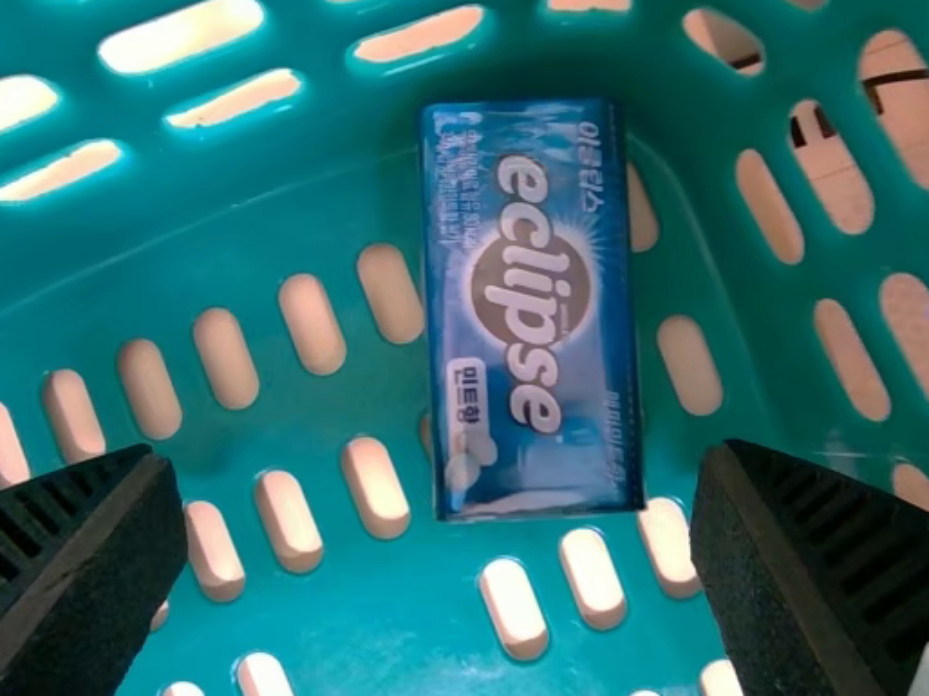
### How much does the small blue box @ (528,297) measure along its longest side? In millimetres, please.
Somewhere around 77mm.

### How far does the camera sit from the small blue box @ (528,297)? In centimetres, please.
13.0cm, roughly.

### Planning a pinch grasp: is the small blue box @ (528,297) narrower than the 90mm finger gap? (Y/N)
Y

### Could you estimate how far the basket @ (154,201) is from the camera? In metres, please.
I'd say 0.142m.

